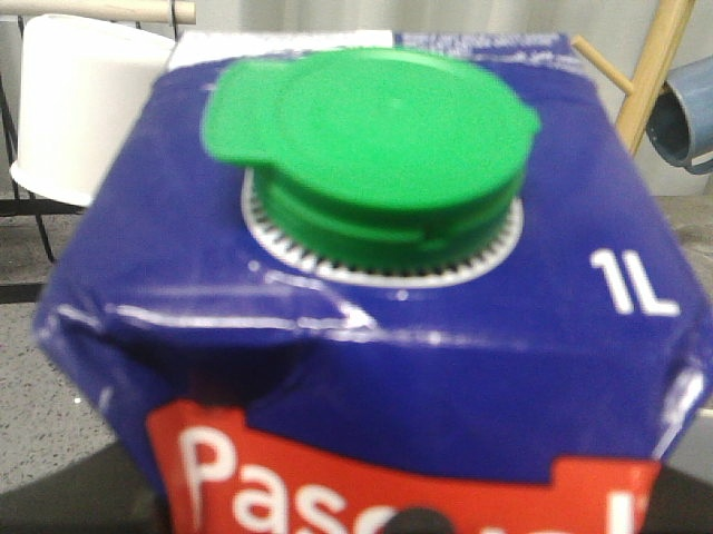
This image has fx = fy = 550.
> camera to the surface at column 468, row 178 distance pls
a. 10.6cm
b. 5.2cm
b
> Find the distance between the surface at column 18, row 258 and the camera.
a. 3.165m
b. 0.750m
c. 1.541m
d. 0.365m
d
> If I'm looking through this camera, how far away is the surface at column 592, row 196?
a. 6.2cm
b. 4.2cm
a
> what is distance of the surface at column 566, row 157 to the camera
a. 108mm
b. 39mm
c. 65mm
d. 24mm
c
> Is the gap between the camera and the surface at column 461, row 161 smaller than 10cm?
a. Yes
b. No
a
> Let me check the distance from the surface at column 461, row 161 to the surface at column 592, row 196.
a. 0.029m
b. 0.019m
b
